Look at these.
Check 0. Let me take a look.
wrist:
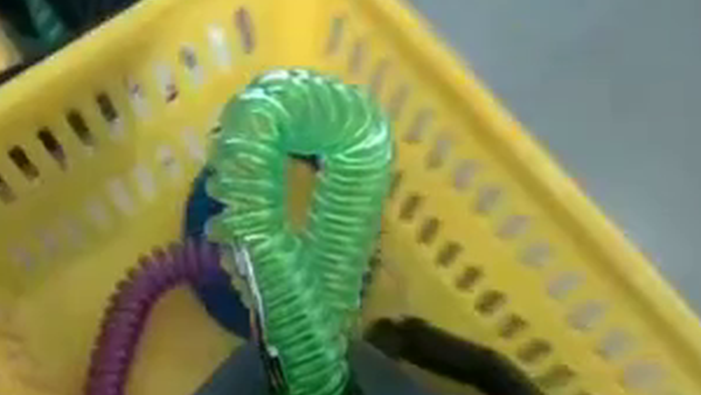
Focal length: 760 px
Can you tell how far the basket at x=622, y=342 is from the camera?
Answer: ~14.3 centimeters
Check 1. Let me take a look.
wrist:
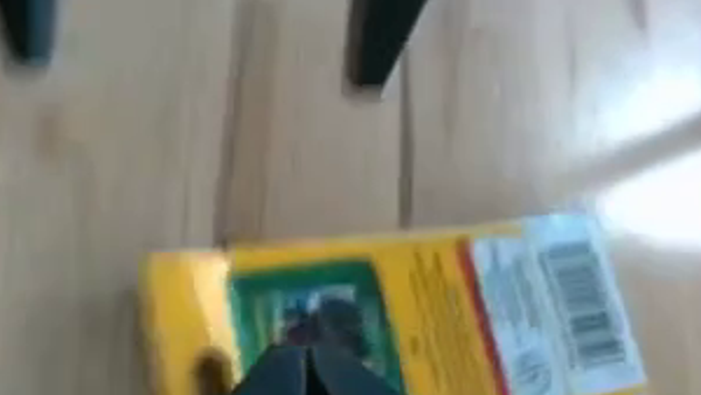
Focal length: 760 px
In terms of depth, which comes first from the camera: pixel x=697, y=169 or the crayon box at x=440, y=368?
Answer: The crayon box at x=440, y=368
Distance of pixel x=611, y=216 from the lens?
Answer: ~21.2 centimeters
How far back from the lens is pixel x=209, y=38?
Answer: ~16.6 centimeters
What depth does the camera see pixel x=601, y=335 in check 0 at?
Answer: ~14.6 centimeters
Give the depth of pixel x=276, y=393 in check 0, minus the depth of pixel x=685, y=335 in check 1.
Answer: -11.6 centimeters
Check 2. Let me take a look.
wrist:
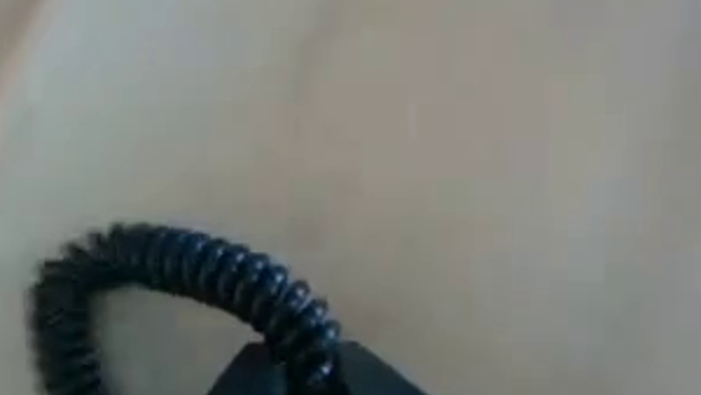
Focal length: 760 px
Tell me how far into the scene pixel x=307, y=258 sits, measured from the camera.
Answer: ~11.8 centimeters
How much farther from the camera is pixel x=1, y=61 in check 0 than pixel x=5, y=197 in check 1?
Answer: 4.6 centimeters
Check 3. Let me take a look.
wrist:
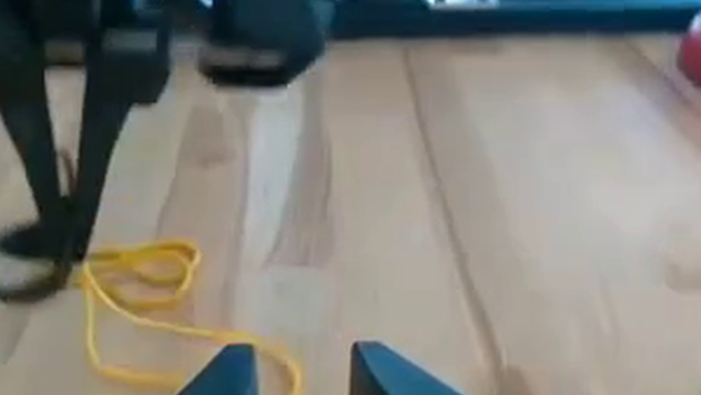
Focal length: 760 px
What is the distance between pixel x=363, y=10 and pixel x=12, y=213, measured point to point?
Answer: ~30.8 centimeters
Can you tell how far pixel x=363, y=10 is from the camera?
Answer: ~57.5 centimeters
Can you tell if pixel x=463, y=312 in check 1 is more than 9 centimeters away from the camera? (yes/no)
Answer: Yes
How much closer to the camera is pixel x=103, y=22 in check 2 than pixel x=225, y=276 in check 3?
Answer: 20.6 centimeters
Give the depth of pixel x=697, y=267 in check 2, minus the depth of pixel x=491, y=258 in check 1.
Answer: -4.3 centimeters
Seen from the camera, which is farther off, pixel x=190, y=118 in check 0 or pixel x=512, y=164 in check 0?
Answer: Pixel x=190, y=118 in check 0
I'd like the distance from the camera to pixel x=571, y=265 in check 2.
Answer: ~12.1 centimeters
